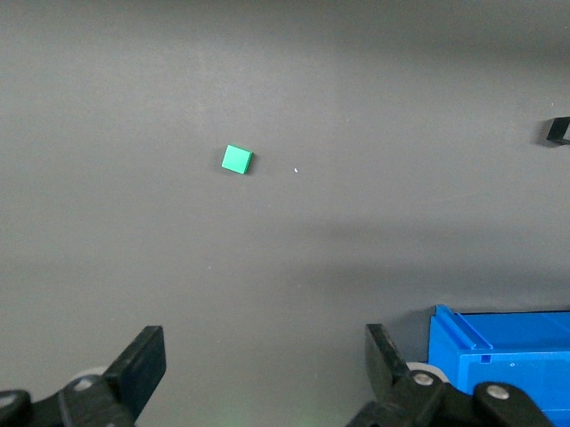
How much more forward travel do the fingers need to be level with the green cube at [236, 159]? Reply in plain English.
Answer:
The along-axis distance from the fingertips to the green cube at [236, 159] works out to 38.4cm.
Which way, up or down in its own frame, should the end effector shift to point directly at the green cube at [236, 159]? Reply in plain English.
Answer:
To aim directly at the green cube at [236, 159], the end effector must shift, in its own frame, up.
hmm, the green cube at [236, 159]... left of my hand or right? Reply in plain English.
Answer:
For alignment with the green cube at [236, 159], the direction of travel is left.
